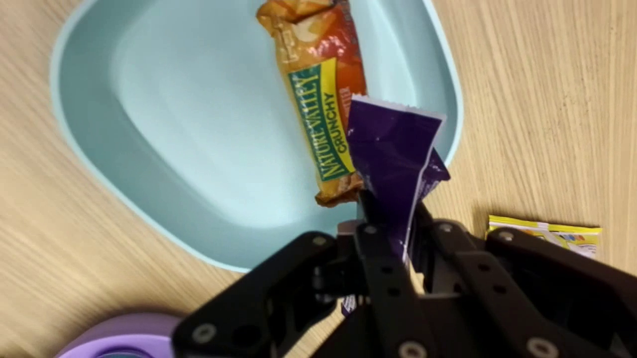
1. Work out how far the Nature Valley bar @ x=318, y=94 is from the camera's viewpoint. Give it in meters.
0.179 m
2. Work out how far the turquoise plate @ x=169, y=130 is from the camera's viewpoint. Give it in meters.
0.208 m
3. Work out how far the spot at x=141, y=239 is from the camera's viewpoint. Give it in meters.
0.245 m
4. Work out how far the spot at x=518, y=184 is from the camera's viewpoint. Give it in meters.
0.279 m
